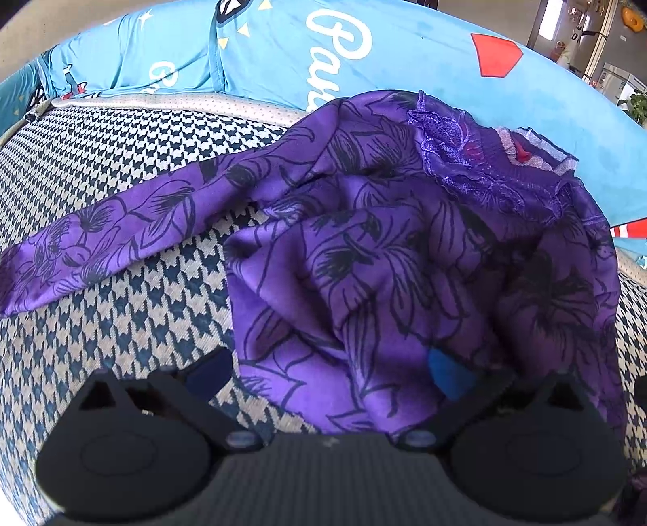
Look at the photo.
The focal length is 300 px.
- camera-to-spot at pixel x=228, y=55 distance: 300 millimeters
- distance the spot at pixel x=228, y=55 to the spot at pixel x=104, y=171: 218 millimeters
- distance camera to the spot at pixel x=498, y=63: 219 millimeters
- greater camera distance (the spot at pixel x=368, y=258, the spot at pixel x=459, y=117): the spot at pixel x=459, y=117
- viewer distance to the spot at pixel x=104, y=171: 272 millimeters
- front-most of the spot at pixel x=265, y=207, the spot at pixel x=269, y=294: the spot at pixel x=269, y=294
